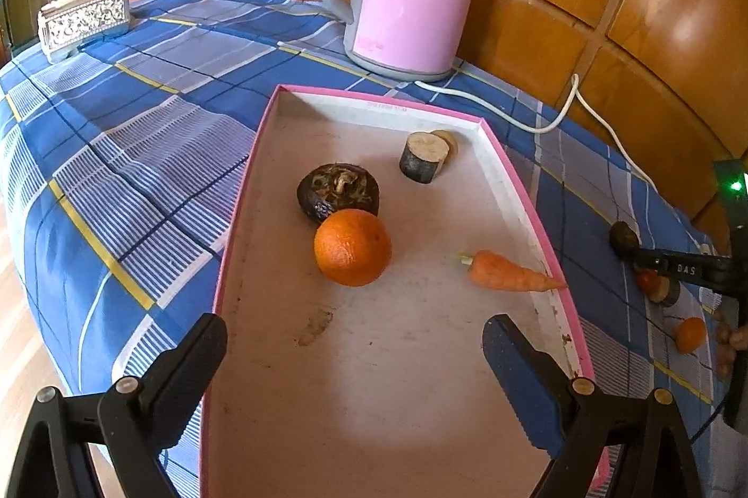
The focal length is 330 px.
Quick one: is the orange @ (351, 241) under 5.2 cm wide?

yes

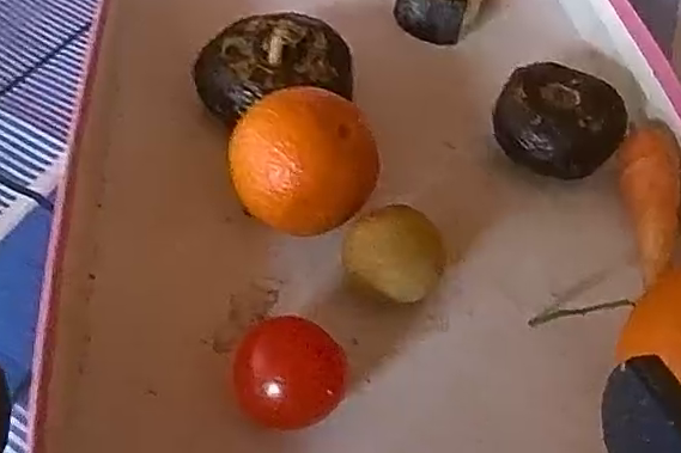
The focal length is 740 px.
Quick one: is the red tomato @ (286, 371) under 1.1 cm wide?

no

